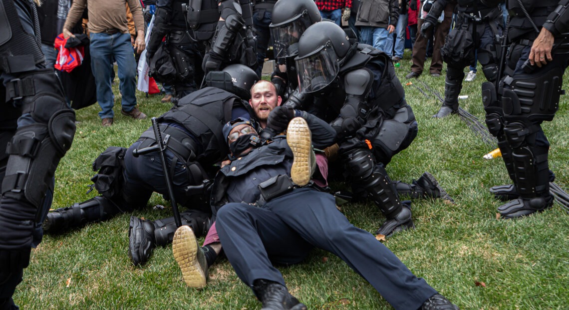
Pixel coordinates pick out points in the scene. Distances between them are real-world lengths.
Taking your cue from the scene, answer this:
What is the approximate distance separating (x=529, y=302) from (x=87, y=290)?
2.69m

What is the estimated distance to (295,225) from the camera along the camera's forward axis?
9.97 feet

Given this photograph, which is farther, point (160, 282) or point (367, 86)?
point (367, 86)

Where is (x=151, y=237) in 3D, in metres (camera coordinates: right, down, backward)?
(-1.02, 0.63, -3.67)

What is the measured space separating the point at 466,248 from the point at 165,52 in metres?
5.20

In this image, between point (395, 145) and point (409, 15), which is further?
point (409, 15)

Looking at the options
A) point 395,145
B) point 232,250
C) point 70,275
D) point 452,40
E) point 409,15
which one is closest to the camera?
point 232,250

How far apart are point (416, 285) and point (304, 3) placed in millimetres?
3053

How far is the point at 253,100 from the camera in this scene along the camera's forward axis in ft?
14.3

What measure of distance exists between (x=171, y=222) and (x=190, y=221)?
0.15 meters

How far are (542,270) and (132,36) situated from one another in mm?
7732

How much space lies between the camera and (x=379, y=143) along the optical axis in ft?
13.2

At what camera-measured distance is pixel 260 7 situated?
24.1ft

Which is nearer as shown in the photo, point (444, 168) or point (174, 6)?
point (444, 168)

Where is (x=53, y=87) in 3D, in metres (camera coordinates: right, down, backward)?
(-1.00, -0.29, -2.06)

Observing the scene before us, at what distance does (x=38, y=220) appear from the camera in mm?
2061

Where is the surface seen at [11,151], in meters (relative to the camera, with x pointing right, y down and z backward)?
(-1.11, -0.02, -1.94)

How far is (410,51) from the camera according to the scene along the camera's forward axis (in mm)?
12469

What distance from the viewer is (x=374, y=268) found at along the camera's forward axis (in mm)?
2701

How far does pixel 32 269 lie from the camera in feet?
11.5

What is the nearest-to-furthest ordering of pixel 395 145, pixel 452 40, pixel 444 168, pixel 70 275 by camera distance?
pixel 70 275 < pixel 395 145 < pixel 444 168 < pixel 452 40

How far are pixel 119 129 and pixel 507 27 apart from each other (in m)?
5.34

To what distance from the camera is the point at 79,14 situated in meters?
7.14
